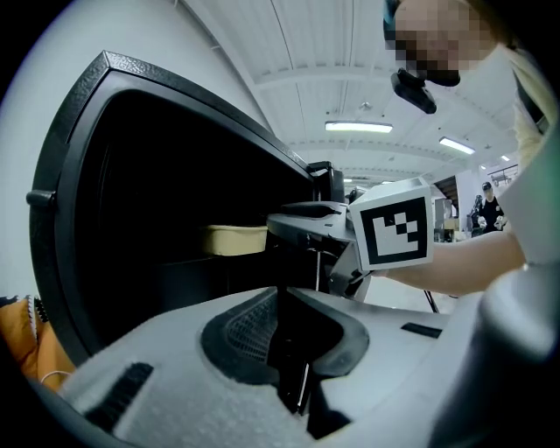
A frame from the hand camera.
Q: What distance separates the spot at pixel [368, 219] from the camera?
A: 3.6 inches
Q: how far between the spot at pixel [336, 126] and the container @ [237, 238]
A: 99.2 inches
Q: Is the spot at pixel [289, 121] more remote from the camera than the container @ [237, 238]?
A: yes
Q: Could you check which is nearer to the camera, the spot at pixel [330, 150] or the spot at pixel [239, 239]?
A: the spot at pixel [239, 239]
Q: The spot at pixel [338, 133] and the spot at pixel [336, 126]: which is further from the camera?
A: the spot at pixel [338, 133]
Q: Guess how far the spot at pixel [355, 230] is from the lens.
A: 4.0 inches
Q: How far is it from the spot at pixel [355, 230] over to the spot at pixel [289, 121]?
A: 115.9 inches
